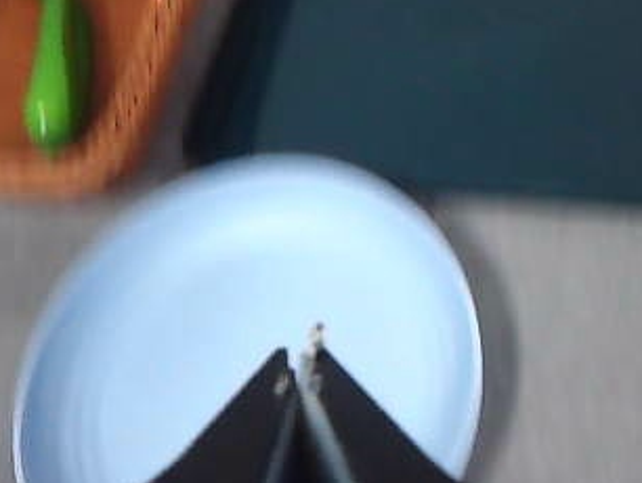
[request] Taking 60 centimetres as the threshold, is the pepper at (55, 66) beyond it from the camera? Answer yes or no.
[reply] no
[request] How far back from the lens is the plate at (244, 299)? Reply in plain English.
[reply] 42.3 centimetres or so.
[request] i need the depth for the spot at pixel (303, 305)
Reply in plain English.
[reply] Its depth is about 41.2 centimetres.
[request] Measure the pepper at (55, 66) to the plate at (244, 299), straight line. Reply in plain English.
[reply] Estimated: 15.8 centimetres.
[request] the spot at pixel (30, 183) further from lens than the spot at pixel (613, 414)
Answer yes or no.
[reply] yes
